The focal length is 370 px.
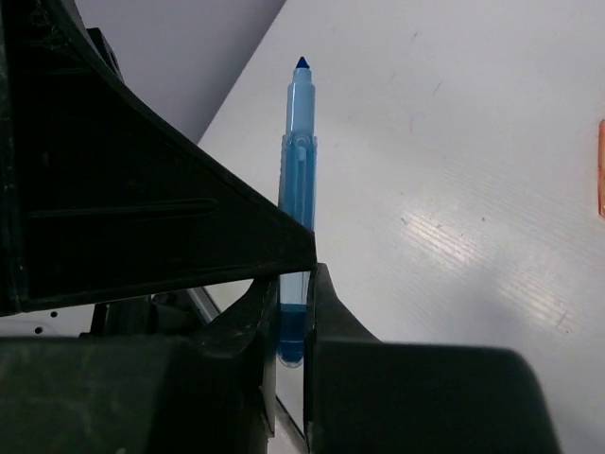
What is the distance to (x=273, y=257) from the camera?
11.8cm

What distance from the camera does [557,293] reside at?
0.285m

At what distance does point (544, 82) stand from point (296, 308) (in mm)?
358

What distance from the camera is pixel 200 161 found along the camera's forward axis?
11.1cm

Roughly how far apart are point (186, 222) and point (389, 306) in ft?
0.958

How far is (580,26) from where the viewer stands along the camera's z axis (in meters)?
0.332

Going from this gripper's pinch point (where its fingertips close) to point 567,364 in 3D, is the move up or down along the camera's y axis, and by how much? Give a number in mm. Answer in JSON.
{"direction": "down", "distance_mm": 84}

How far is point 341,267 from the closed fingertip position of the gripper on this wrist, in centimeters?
26.7

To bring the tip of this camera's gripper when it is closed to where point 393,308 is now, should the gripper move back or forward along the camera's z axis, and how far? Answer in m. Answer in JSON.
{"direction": "forward", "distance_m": 0.213}

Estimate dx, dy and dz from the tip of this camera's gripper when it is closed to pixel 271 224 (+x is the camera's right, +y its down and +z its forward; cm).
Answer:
(-0.7, -1.9, -3.1)

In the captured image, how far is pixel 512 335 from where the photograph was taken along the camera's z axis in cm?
29.6

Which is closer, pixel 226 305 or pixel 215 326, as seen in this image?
pixel 215 326

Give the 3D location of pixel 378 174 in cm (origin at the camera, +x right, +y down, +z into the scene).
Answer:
(7.6, -5.6, 41.8)

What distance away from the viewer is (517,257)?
0.310m

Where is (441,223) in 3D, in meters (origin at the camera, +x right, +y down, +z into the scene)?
(0.126, -0.001, 0.357)

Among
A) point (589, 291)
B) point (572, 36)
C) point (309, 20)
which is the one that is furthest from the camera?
point (309, 20)

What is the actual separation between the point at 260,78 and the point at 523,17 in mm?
386

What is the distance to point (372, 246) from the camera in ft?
1.299

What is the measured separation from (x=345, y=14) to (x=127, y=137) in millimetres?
520

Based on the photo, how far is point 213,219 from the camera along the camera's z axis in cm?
11.2

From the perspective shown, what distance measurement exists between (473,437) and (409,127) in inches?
16.26

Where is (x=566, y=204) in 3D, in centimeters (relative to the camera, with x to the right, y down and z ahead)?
(20.8, -1.6, 29.9)

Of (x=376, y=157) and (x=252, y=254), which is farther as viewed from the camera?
(x=376, y=157)

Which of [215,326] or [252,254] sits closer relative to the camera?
[215,326]

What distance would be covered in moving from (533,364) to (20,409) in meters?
0.332

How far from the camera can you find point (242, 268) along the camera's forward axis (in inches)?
4.51

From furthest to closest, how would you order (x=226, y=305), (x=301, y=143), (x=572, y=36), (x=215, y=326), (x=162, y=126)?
(x=226, y=305) → (x=572, y=36) → (x=301, y=143) → (x=162, y=126) → (x=215, y=326)
